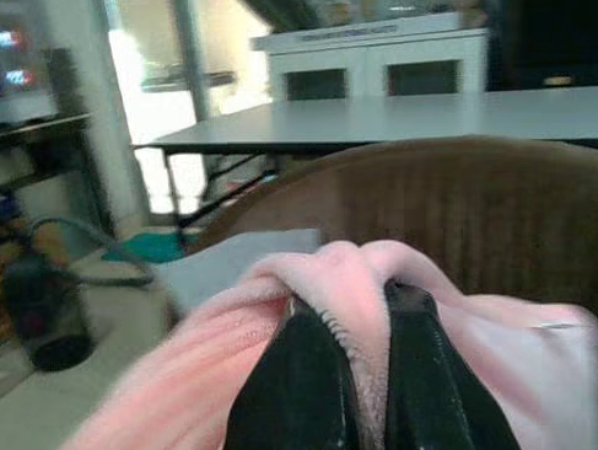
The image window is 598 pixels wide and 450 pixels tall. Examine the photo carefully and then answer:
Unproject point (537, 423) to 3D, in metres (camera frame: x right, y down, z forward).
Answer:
(0.051, 0.043, 0.104)

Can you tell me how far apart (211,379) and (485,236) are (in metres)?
0.77

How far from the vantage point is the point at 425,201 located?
0.84m

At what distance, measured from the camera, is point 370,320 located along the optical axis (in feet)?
0.24

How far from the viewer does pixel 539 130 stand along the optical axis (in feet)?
3.11

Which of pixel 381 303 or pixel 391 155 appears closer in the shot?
pixel 381 303

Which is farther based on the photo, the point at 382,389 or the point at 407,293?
the point at 407,293

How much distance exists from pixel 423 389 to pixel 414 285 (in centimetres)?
4.2

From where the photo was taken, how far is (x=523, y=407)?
0.343 ft

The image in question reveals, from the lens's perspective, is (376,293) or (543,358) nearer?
(376,293)

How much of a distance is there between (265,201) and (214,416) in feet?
2.52

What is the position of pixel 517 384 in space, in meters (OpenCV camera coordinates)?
(0.048, 0.035, 0.108)

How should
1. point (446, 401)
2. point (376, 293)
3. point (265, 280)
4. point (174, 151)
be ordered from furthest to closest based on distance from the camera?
point (174, 151) > point (265, 280) > point (376, 293) > point (446, 401)

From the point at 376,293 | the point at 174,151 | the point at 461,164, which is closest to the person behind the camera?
the point at 376,293

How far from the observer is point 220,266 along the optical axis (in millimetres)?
692

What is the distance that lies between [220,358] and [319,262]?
0.03 m

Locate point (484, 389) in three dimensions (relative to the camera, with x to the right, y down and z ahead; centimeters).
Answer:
(2.4, 2.1, 6.4)

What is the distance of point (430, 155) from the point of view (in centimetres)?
86.2

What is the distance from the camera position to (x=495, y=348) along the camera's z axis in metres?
0.11

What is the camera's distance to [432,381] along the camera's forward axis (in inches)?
2.48

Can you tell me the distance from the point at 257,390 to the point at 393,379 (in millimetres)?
18

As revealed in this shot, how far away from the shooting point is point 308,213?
85.4 cm

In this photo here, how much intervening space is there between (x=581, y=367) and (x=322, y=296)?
0.09 m
